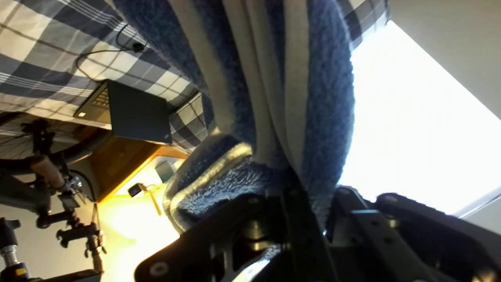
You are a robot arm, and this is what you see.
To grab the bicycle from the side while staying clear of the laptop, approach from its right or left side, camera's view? Left
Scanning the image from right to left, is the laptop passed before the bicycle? Yes
